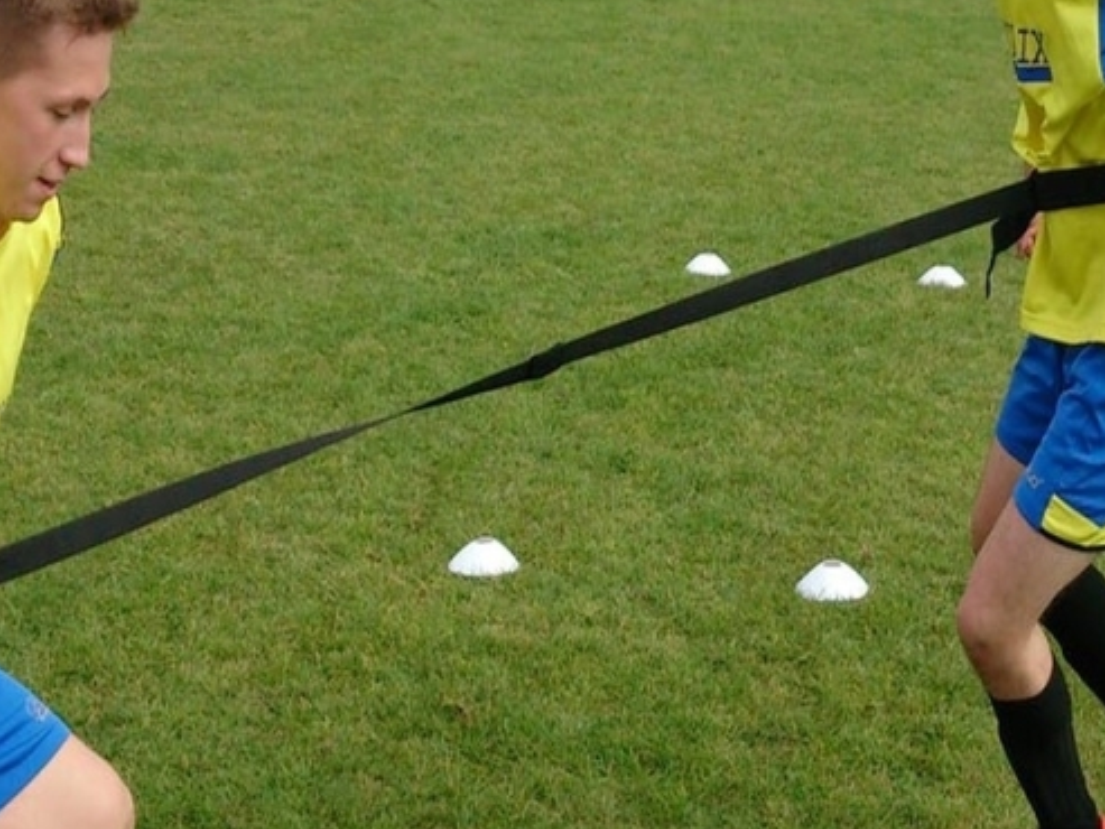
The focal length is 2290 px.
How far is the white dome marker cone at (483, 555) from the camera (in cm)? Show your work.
Edge pixels: (447, 567), (520, 567)
Real span ≈ 19.1 cm
Apparent span = 520 − 447 = 73 px
Distance = focal length × real span / apparent span = 2290 × 19.1 / 73 = 599.2 cm
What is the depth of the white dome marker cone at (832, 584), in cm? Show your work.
Edge pixels: (795, 587), (869, 587)
Real span ≈ 18.8 cm
Apparent span = 869 − 795 = 74 px
Distance = focal length × real span / apparent span = 2290 × 18.8 / 74 = 581.8 cm
